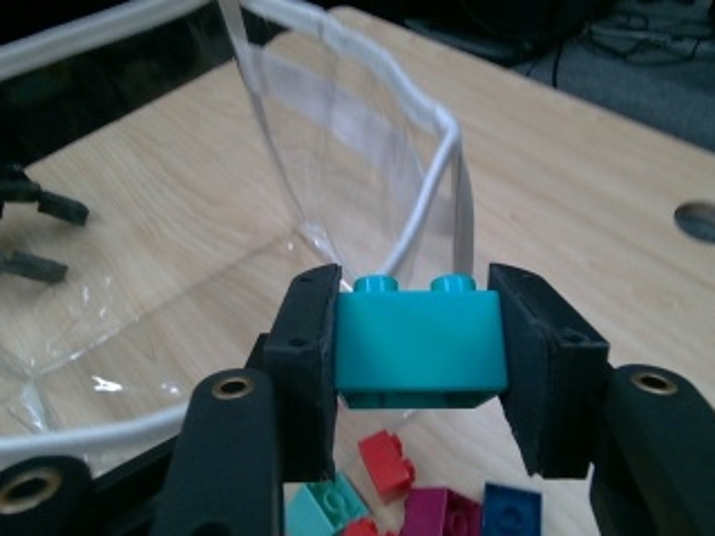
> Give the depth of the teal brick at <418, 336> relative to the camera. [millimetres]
It's about 91mm away.
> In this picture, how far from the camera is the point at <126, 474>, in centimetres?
Approximately 6cm.
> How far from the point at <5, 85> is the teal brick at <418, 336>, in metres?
Approximately 0.27m.
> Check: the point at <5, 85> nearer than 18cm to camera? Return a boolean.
false
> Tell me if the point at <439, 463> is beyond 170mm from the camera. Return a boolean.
true
